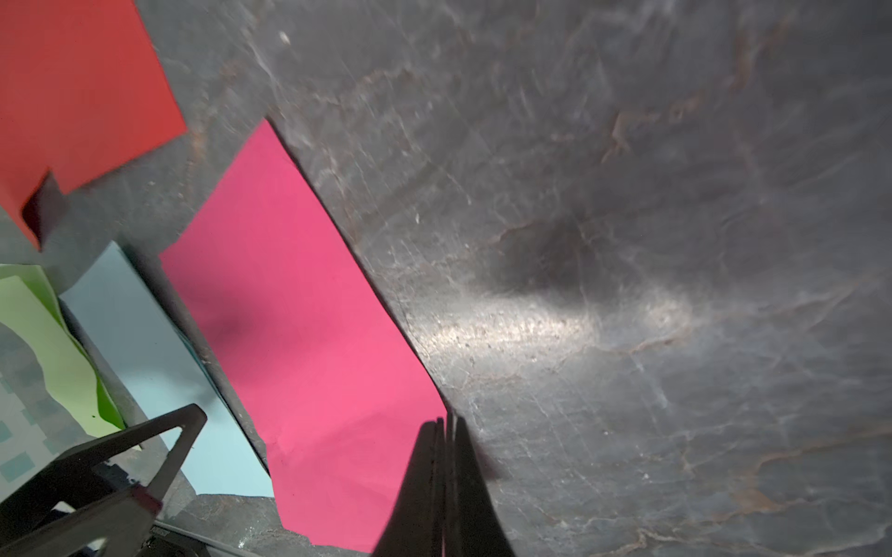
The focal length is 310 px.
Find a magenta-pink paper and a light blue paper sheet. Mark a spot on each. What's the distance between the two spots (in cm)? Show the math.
Magenta-pink paper: at (323, 370), depth ≈ 18.5 cm
Light blue paper sheet: at (116, 310), depth ≈ 25.5 cm
Difference in the image plane ≈ 19.8 cm
Depth difference = 25.5 - 18.5 = 7.0 cm
Total distance = √(difference in the image plane² + depth difference²) = √(19.8² + 7.0²) = 21.0 cm
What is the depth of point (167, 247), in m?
0.204
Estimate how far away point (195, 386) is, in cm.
24.9
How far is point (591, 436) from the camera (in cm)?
13.4
